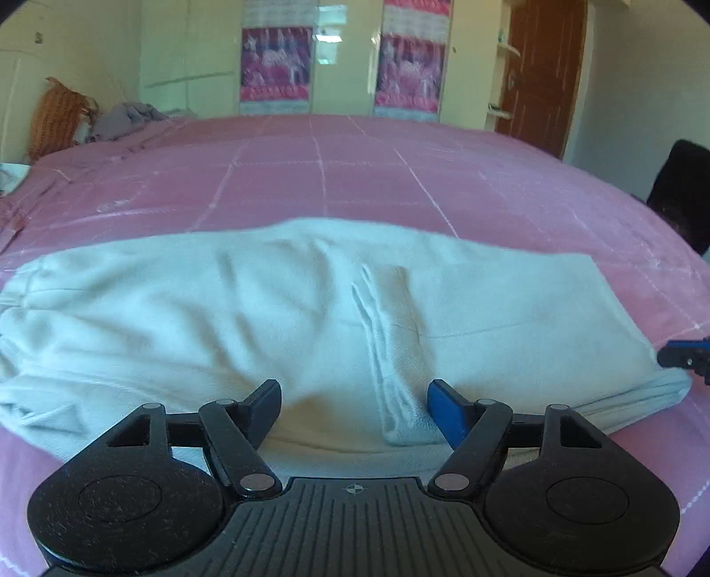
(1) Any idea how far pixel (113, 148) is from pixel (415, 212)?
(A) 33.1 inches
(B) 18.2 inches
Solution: A
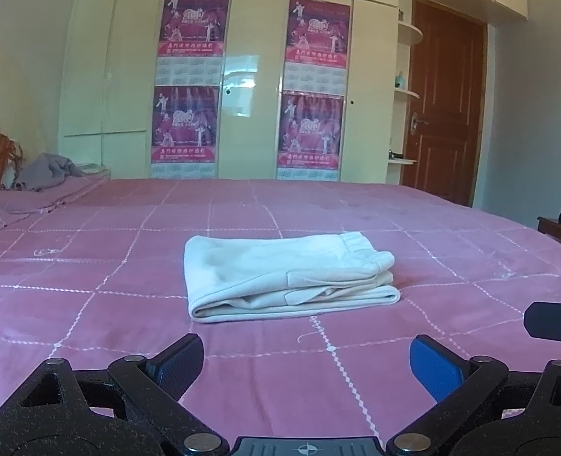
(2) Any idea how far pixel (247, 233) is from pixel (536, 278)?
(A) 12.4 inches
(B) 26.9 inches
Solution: B
